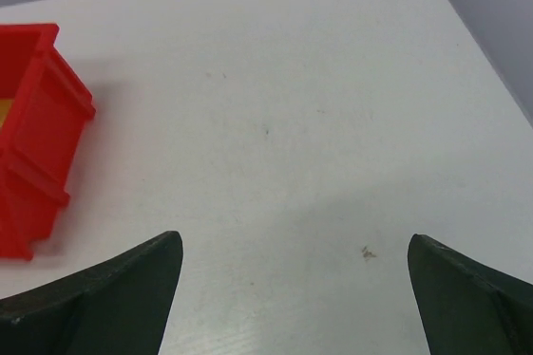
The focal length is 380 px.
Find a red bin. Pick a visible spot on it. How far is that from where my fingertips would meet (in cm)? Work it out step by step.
Where the fingertips would meet: at (294, 241), depth ≈ 14.9 cm
Red bin: at (47, 107), depth ≈ 28.6 cm
Ahead = object depth − fingertip depth = 28.6 − 14.9 = 13.7 cm
Right of the fingertips ≈ -19.3 cm
Down from the fingertips ≈ -8.6 cm
Distance = √(ahead² + right² + down²) = √(13.7² + (-19.3)² + (-8.6)²) = 25.2 cm
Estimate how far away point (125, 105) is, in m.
0.352
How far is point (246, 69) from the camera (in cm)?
36.8
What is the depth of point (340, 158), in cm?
32.2
